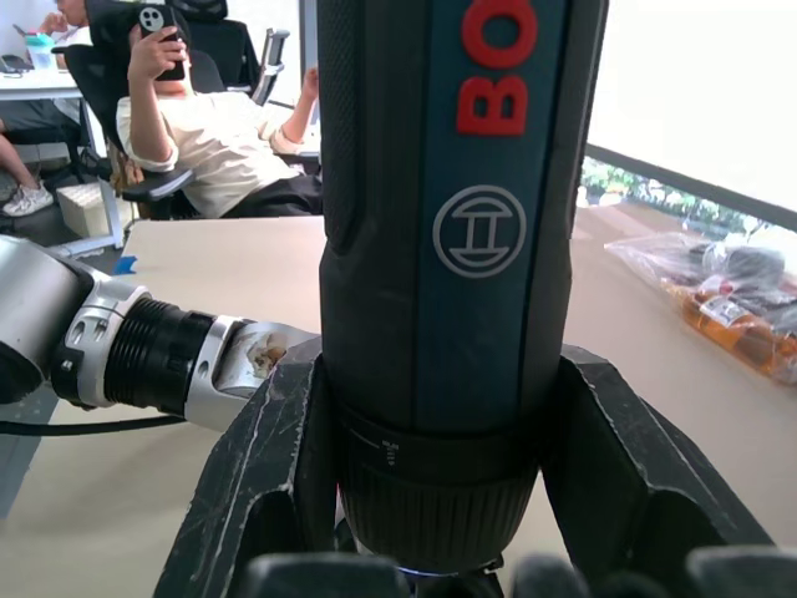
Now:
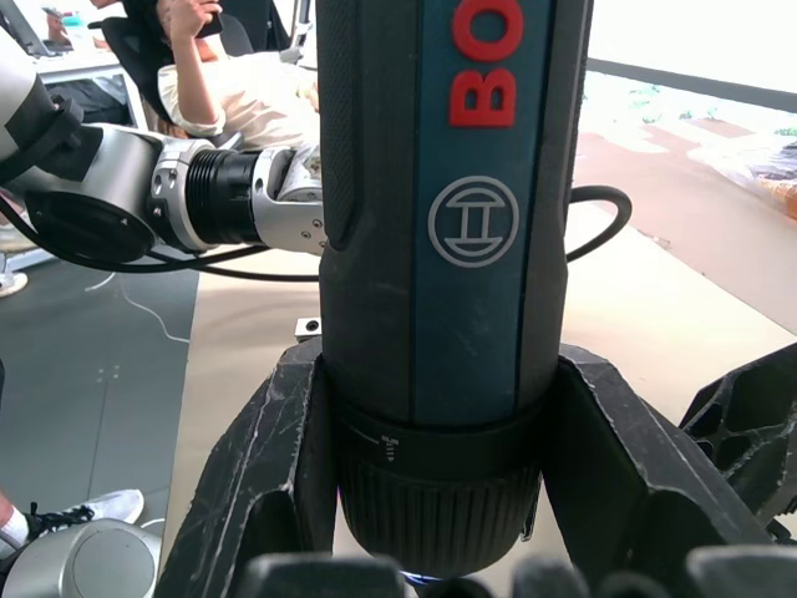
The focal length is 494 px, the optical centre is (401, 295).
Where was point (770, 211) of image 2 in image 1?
[671, 315]
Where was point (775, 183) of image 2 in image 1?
[675, 288]
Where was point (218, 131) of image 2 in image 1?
[169, 168]
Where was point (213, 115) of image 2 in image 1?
[165, 153]
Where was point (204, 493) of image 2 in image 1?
on the gripper
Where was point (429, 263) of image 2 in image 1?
moved
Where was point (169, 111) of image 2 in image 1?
[123, 142]
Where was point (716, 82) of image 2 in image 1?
[649, 167]
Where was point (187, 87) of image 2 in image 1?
[141, 126]
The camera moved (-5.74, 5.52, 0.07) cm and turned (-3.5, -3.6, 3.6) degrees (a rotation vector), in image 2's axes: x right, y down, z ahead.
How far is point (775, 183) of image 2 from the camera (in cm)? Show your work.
Same point in image 1: (675, 288)
Lens distortion: small
Without the rotation = (675, 288) rotated by (3.5, 3.6, -3.6) degrees = (716, 238)
Disparity in x = 716 - 775 = -59 px
Pixels from centre = 716 - 401 = 315 px
Depth = (focal length * move right - pixels from centre * move ahead) / disparity = (494 * (-5.74) - 315 * 0.07) / (-59) = (-2835.56 - 22.05) / (-59) = -2857.61 / (-59) = 48.4 cm
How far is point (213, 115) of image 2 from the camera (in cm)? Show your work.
Same point in image 1: (165, 153)
Lens distortion: small
Without the rotation = (165, 153) rotated by (3.5, 3.6, -3.6) degrees = (189, 138)
Disparity in x = 189 - 213 = -24 px
Pixels from centre = 189 - 401 = -212 px
Depth = (focal length * move right - pixels from centre * move ahead) / disparity = (494 * (-5.74) - (-212) * 0.07) / (-24) = (-2835.56 - (-14.84)) / (-24) = -2820.72 / (-24) = 117.5 cm
